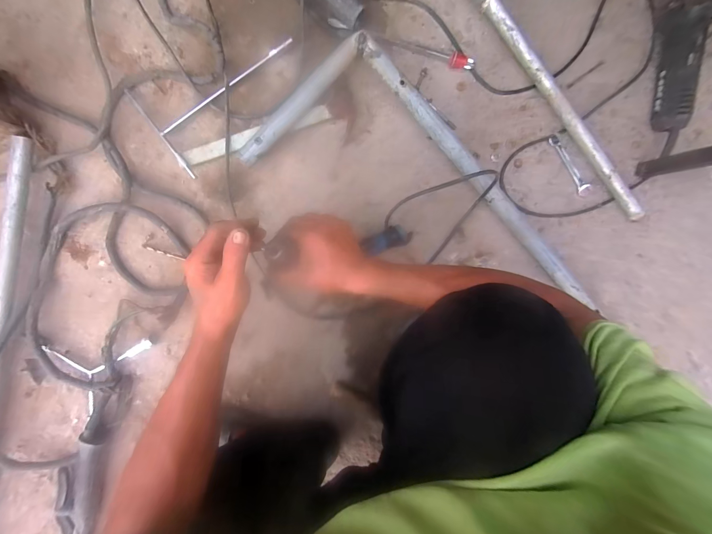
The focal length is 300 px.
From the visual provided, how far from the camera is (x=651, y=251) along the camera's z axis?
2.144 ft

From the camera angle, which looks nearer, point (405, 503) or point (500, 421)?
point (405, 503)

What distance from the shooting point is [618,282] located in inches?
25.99

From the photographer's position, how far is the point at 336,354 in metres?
0.63

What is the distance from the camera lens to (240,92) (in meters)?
0.55

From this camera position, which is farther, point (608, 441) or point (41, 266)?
point (41, 266)

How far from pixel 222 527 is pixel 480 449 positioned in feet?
1.60

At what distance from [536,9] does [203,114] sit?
0.67 meters

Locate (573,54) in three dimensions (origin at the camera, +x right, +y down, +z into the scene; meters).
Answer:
(0.429, -0.418, 0.600)

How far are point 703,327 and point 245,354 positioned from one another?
3.337 feet

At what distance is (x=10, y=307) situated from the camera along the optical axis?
0.54 meters

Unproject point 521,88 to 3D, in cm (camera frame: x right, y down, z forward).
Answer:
(32.4, -35.0, 59.7)

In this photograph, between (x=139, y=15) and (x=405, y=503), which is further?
(x=139, y=15)

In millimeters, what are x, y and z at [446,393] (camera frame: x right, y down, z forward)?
(113, 158, 379)

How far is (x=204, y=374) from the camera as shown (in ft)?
1.15

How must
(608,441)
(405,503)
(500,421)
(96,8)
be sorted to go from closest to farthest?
(608,441)
(405,503)
(500,421)
(96,8)

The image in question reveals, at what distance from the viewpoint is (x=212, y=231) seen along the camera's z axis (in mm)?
333

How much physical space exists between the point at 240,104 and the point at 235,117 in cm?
2.4

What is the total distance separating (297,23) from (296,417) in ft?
2.44

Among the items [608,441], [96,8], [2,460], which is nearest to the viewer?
[608,441]

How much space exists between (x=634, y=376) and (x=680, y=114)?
666 millimetres

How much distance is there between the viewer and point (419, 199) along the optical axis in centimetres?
59.3

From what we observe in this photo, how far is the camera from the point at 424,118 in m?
0.54
